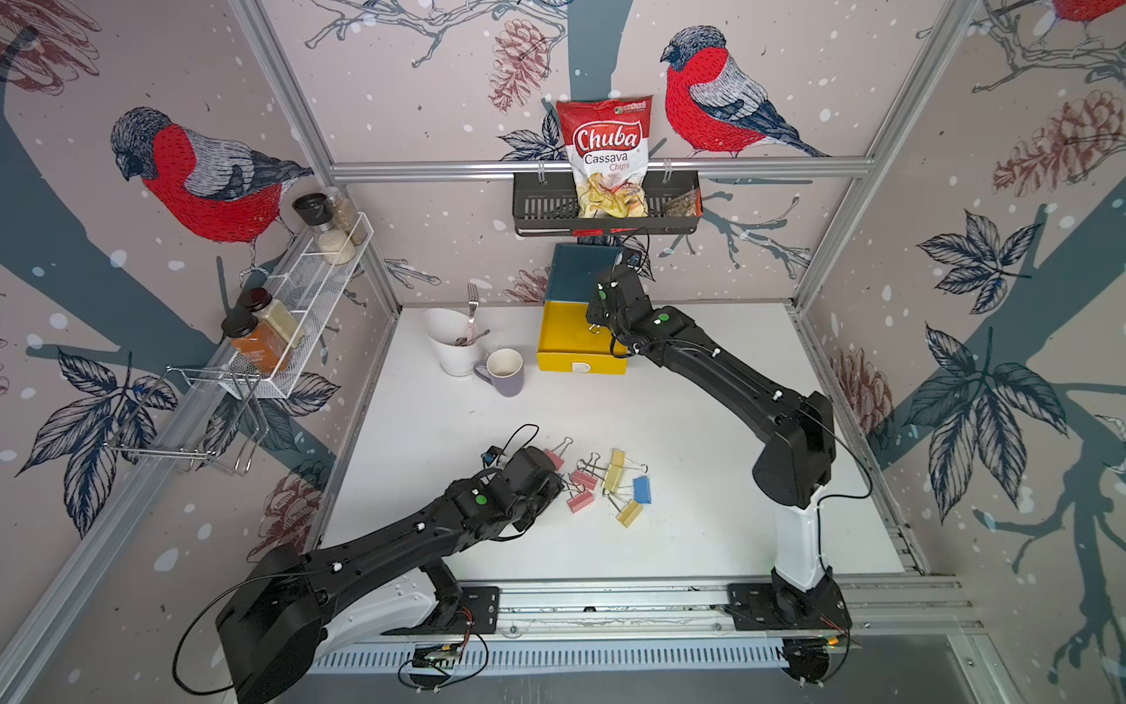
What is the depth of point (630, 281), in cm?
64.0
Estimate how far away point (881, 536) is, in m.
0.830
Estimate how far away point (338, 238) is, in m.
0.850
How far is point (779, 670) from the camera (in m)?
0.694
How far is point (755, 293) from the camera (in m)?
1.244
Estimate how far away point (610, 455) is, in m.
0.933
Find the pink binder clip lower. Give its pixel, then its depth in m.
(575, 503), 0.861 m
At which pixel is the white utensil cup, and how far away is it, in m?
(447, 330), 1.053 m
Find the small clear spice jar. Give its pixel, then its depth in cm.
(348, 220), 87.4 cm
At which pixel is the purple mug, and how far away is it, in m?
(504, 367), 1.015 m
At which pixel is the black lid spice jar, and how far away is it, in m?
(335, 246), 0.842 m
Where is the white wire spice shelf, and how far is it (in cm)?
(315, 270), 86.5 cm
